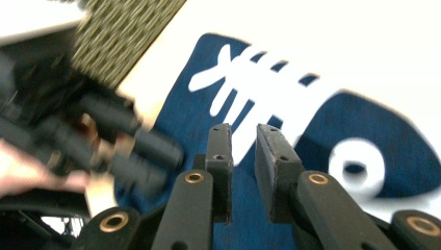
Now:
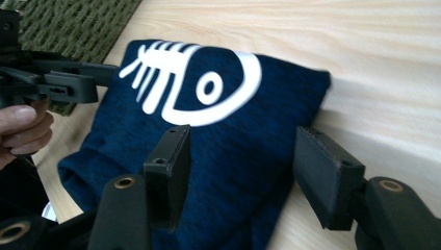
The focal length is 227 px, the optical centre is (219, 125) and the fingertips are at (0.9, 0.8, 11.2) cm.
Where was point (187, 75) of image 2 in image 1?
[311, 129]
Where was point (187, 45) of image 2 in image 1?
[314, 76]
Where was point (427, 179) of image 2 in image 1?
out of view
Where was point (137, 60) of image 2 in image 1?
[218, 71]
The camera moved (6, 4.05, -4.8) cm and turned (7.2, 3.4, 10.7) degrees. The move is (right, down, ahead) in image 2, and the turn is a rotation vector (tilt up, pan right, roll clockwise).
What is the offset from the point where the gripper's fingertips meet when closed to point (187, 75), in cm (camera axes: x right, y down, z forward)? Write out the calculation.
Same point in image 1: (311, 129)
Lens distortion: small
Without the rotation = (311, 129) rotated by (-7.2, -3.4, -10.7) degrees = (298, 141)
Shift in x = 298 - 187 = 111 px
Pixels from centre = 298 - 219 = 79 px
Depth = (focal length · move right - pixels from centre · move ahead) / shift = (227 · 6 - 79 · (-4.8)) / 111 = (1362 - (-379.2)) / 111 = 1741.2 / 111 = 15.7 cm
Right of the camera = (x - centre x) · depth / focal length = (187 - 219) · 15.7 / 227 = -2.2 cm
Down from the camera = (y - centre y) · depth / focal length = (75 - 125) · 15.7 / 227 = -3.5 cm
From the fingertips = (right, down, depth) - fingertips = (-2.2, -3.5, 15.7) - (0.9, 0.8, 11.2) = (-3.1, -4.3, 4.5) cm
Between the fingers? no
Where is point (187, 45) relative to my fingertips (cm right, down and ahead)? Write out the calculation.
Same point in image 1: (314, 76)
Lens distortion: small
Without the rotation = (314, 76) rotated by (-7.2, -3.4, -10.7) degrees = (289, 91)
Shift in x = 289 - 187 = 102 px
Pixels from centre = 289 - 219 = 70 px
Depth = (focal length · move right - pixels from centre · move ahead) / shift = (227 · 6 - 70 · (-4.8)) / 102 = (1362 - (-336)) / 102 = 1698 / 102 = 16.6 cm
Right of the camera = (x - centre x) · depth / focal length = (187 - 219) · 16.6 / 227 = -2.3 cm
Down from the camera = (y - centre y) · depth / focal length = (45 - 125) · 16.6 / 227 = -5.9 cm
From the fingertips = (right, down, depth) - fingertips = (-2.3, -5.9, 16.6) - (0.9, 0.8, 11.2) = (-3.2, -6.7, 5.4) cm
Between the fingers? no
